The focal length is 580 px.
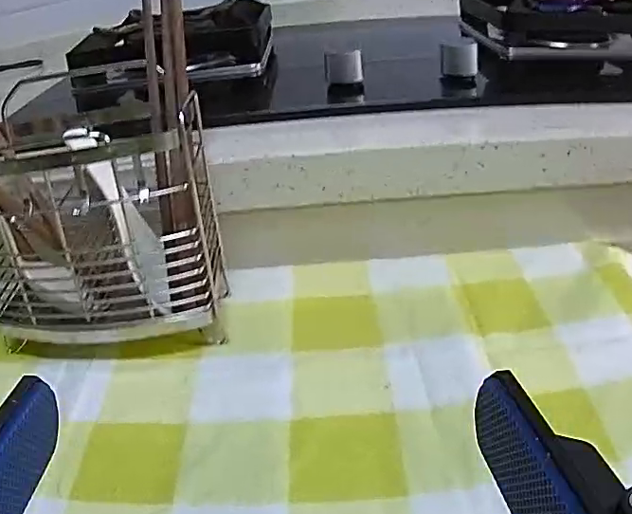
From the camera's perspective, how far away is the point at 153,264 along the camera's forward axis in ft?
1.138

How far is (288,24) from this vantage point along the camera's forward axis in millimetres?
884

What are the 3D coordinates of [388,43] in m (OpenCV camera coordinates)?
(0.089, -0.249, 0.652)

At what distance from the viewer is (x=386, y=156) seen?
0.380 meters

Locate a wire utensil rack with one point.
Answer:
[104, 237]

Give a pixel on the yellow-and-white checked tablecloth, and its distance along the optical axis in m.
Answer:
(341, 457), 0.285 m

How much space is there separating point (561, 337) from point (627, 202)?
154mm

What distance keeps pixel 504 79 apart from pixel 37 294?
0.420 meters

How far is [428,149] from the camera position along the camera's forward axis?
37.8 cm

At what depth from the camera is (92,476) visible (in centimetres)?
27.6

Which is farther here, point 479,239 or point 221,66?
point 221,66

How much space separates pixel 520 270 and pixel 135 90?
1.345 feet

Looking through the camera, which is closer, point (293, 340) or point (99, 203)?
point (99, 203)

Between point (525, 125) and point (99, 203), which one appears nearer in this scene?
point (99, 203)

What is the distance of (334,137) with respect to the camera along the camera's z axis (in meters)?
0.401

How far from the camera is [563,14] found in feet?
1.763

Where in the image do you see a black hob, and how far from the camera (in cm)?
(407,66), 54.3 cm

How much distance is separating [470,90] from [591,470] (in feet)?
1.384

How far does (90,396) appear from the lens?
12.99 inches

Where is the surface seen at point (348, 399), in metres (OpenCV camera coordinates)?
(0.019, 0.080, 0.320)
